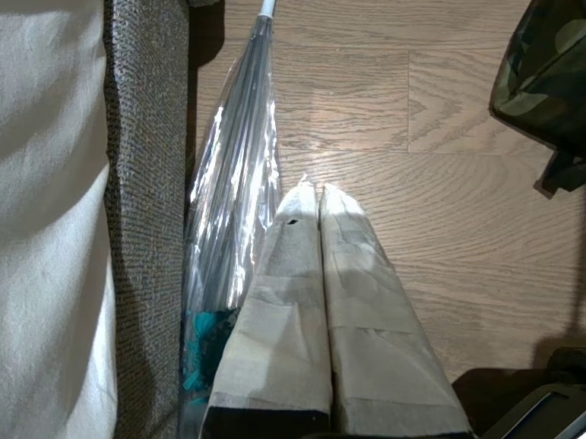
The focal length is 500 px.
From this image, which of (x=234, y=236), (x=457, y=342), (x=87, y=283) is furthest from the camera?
(x=457, y=342)

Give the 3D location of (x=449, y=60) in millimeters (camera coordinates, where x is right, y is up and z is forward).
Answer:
(197, 202, 636)

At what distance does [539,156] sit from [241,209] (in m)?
0.38

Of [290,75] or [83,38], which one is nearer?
[83,38]

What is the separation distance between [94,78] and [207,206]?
1.046 ft

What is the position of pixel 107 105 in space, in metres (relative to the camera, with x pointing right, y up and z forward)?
(-0.113, 0.069, 0.294)

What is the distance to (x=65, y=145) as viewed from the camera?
0.22 m

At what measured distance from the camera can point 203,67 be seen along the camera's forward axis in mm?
633

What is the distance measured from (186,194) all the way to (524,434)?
1.395 feet

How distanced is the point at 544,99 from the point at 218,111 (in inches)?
14.85

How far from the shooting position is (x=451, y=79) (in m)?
0.63

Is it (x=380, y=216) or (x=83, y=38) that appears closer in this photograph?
(x=83, y=38)

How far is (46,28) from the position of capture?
208mm

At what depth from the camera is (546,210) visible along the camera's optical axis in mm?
626

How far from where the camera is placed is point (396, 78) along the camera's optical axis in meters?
0.63

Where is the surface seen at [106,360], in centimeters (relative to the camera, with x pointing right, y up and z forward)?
(-10.0, -7.5, 25.5)

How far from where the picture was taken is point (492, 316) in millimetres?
616

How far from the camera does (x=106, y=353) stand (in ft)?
0.84

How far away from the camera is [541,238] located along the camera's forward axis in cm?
62.3

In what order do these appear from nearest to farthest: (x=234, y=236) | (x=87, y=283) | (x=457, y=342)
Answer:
(x=87, y=283), (x=234, y=236), (x=457, y=342)

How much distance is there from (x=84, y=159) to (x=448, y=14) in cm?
54.8

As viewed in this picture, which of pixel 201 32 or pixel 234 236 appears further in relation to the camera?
pixel 201 32

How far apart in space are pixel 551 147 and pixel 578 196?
0.225 ft
